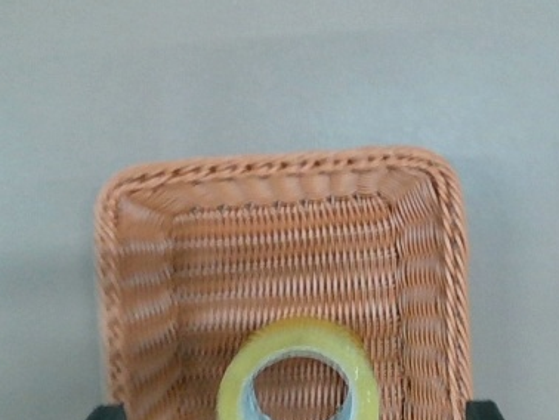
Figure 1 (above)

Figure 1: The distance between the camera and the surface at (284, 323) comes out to 43 cm.
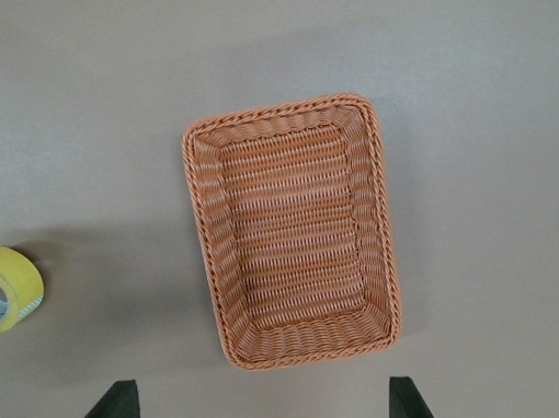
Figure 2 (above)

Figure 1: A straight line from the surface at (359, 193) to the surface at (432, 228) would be 6 cm long.
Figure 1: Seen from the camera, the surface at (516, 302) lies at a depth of 43 cm.
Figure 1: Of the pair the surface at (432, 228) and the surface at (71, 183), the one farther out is the surface at (71, 183).
